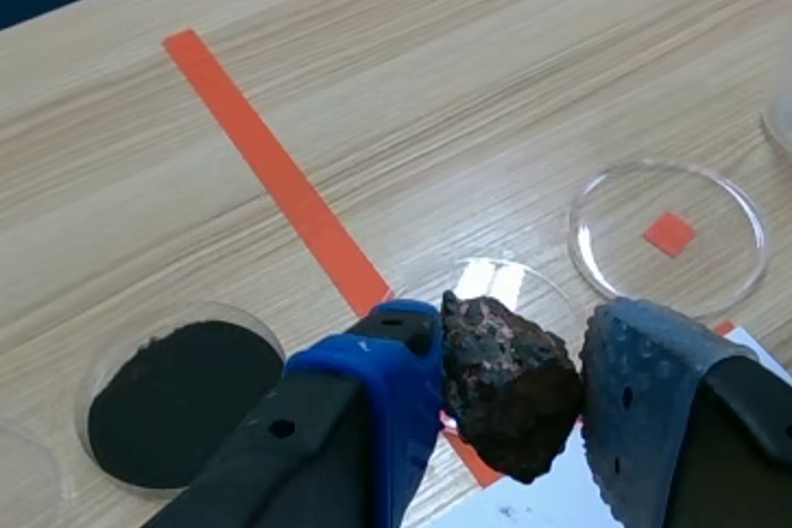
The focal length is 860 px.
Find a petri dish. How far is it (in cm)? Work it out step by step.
Location: (668, 234)
Edge pixels: (573, 214), (766, 258)
Size in pixels = √((766 − 573)² + (258 − 214)²) = 198 px
Actual size ≈ 9.1 cm
Depth = focal length × actual size / size in pixels = 860 × 9.1 / 198 = 39.5 cm
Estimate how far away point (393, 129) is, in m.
0.443
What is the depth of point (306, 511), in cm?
9.7
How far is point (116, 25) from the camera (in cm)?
49.3
